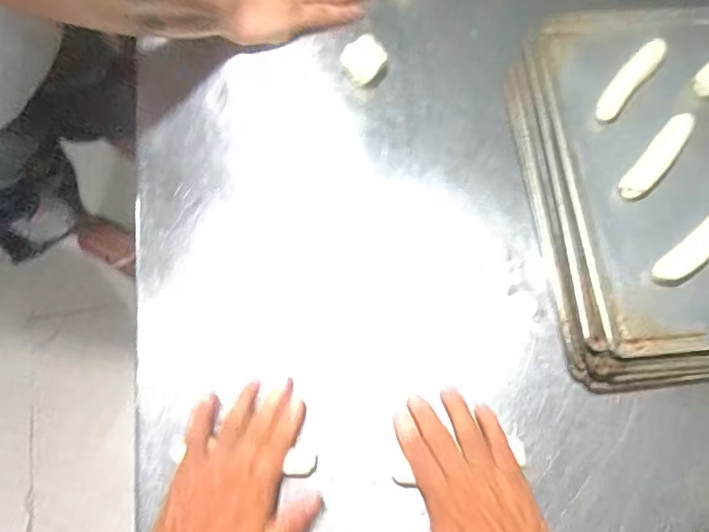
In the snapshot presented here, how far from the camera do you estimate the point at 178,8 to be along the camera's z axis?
458 millimetres

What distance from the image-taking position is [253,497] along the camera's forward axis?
400 millimetres

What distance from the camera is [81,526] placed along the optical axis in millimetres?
1183

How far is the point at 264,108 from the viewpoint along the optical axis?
1.741 feet

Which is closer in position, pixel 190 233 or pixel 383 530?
pixel 383 530

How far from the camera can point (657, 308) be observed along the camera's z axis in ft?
1.319

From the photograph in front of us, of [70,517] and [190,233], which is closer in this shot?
[190,233]

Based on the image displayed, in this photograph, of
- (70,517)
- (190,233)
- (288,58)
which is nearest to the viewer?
(190,233)

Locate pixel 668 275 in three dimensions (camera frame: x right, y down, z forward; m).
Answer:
(0.262, 0.008, 0.407)

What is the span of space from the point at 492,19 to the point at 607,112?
178 millimetres

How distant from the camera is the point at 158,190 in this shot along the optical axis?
50.6 centimetres

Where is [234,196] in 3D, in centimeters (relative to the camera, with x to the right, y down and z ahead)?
(-11.8, -6.9, 50.7)

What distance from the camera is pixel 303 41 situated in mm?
550

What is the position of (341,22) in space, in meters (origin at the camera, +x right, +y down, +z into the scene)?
(-0.014, -0.267, 0.553)

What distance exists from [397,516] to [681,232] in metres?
0.342

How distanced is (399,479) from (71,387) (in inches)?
41.77

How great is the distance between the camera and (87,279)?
4.161ft

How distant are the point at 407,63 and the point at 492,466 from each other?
0.414 meters

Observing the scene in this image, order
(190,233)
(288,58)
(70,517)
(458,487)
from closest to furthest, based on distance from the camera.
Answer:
(458,487) → (190,233) → (288,58) → (70,517)

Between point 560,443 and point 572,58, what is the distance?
0.366m

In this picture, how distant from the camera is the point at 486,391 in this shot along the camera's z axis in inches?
18.09

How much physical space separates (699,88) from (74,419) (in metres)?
1.345

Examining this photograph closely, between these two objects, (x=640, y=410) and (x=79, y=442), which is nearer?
(x=640, y=410)
